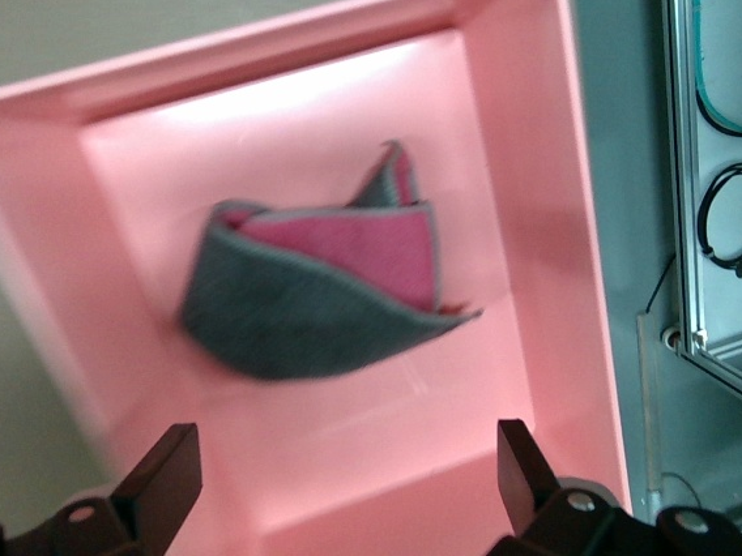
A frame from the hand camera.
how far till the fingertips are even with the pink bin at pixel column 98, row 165 About 0.123 meters.
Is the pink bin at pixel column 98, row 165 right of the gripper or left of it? My answer: left.
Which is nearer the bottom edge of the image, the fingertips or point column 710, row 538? Point column 710, row 538 is closer to the bottom edge than the fingertips.
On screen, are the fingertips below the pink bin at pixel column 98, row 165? Yes.
